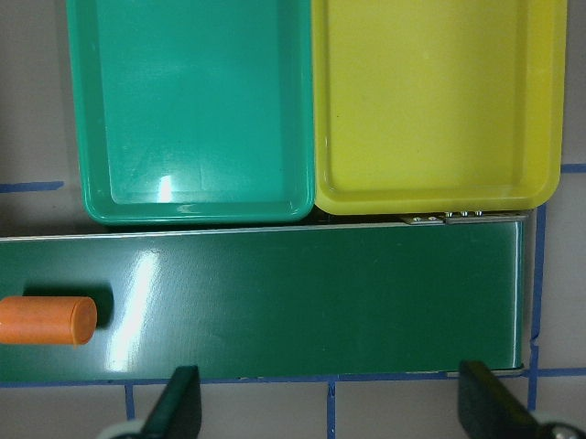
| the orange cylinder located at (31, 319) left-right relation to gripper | Left. |
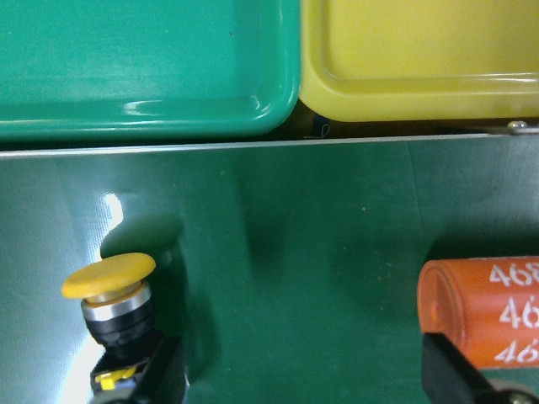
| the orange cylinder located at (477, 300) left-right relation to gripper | Right. |
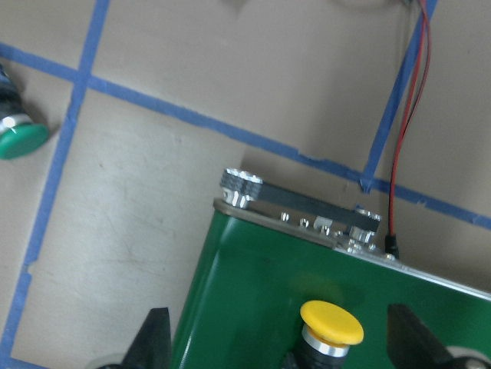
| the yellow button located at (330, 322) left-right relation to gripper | Right. |
